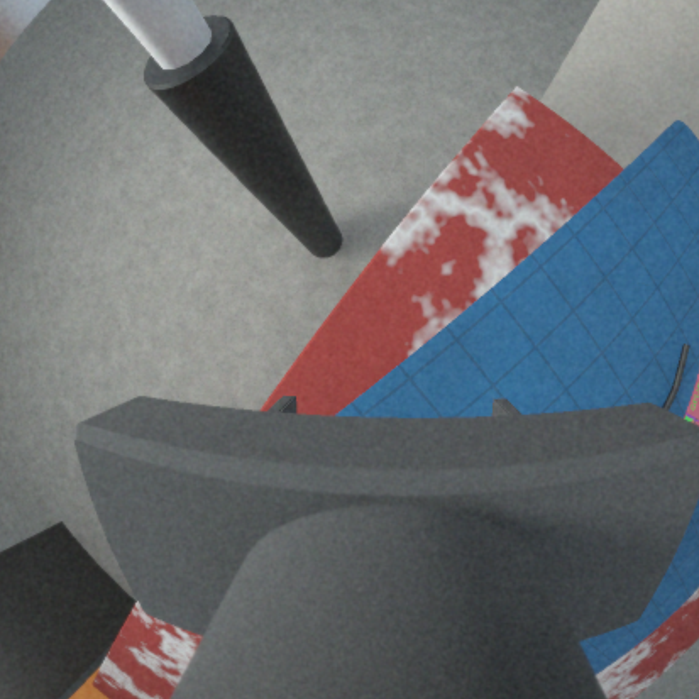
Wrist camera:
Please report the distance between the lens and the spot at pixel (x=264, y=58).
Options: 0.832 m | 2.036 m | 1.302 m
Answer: 0.832 m
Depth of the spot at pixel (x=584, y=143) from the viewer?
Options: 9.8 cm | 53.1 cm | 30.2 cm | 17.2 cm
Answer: 17.2 cm
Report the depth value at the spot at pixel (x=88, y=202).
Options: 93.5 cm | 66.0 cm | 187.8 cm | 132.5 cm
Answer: 93.5 cm
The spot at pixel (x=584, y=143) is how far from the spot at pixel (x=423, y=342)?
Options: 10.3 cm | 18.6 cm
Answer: 18.6 cm
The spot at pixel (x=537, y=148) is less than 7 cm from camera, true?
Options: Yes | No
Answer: No
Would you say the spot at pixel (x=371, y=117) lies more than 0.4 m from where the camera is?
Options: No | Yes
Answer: Yes
